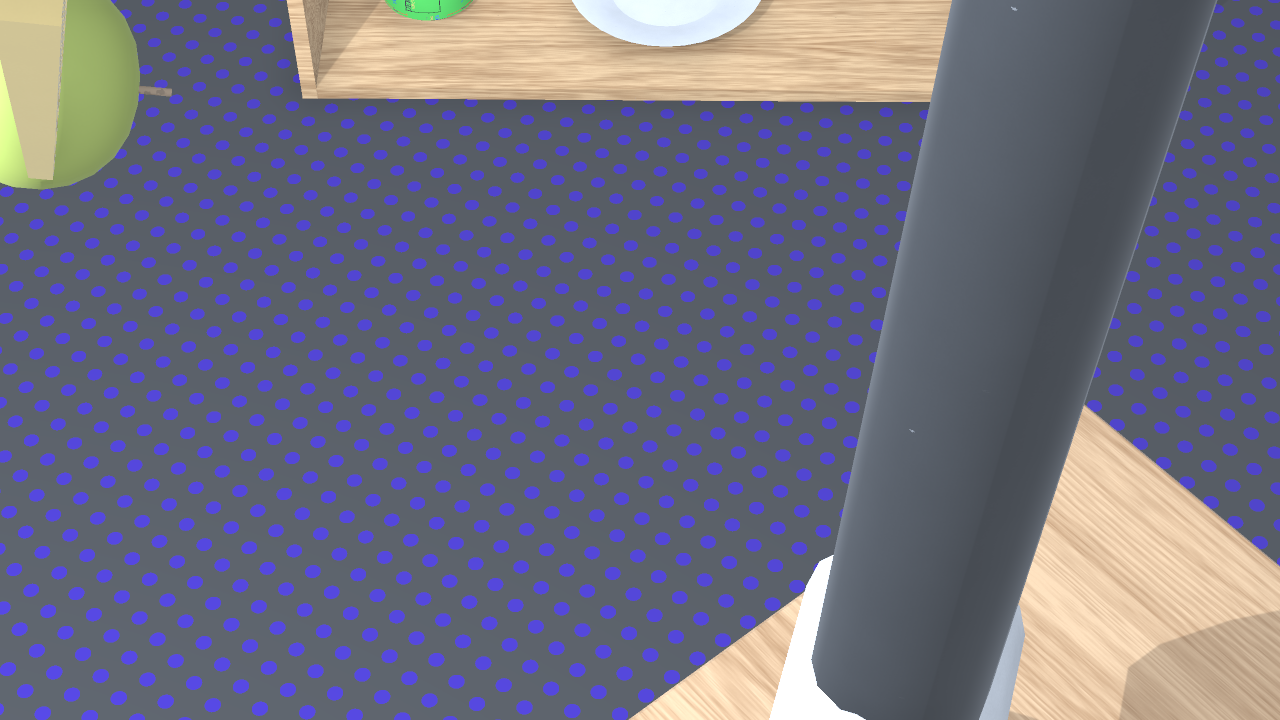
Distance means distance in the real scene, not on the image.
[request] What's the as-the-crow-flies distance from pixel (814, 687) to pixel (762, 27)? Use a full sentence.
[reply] A string stretched from pixel (814, 687) to pixel (762, 27) would measure 1.348 m.
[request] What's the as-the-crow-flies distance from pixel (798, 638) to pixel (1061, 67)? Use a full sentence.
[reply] A string stretched from pixel (798, 638) to pixel (1061, 67) would measure 0.357 m.
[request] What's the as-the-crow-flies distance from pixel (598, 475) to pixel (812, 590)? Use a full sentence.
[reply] A string stretched from pixel (598, 475) to pixel (812, 590) would measure 0.956 m.
